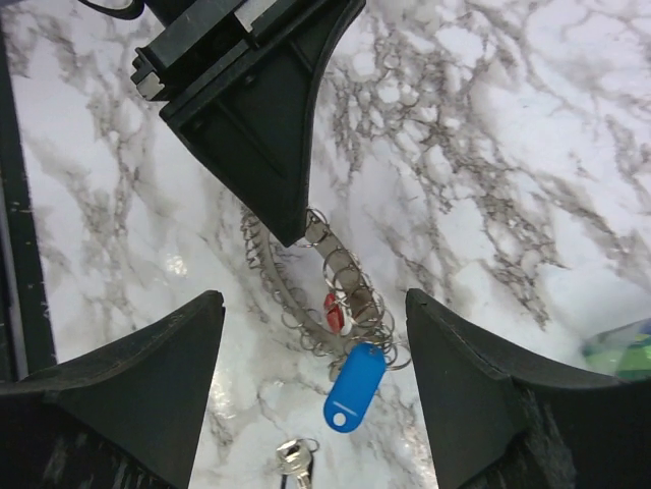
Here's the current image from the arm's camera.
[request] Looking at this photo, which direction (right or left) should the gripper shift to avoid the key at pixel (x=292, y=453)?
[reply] right
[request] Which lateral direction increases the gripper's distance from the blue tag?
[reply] left
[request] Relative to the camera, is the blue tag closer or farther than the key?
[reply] closer
